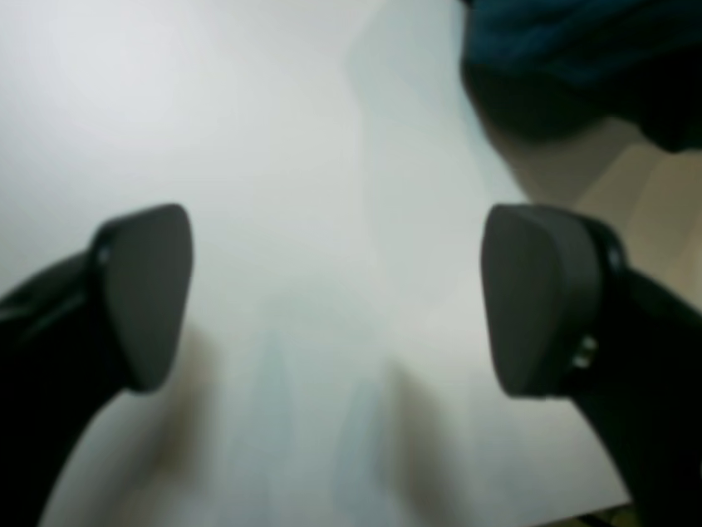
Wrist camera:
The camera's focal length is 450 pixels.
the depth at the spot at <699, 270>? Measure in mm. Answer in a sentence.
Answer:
The photo places the spot at <699, 270> at a depth of 252 millimeters.
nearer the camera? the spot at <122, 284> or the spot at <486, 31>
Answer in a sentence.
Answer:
Between the spot at <122, 284> and the spot at <486, 31>, the one that comes first in depth is the spot at <122, 284>.
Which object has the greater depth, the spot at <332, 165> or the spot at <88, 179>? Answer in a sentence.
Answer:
Between the spot at <332, 165> and the spot at <88, 179>, the one lying at greater depth is the spot at <332, 165>.
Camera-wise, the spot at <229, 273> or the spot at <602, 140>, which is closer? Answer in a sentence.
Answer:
Of the spot at <229, 273> and the spot at <602, 140>, nearest the camera position is the spot at <229, 273>.
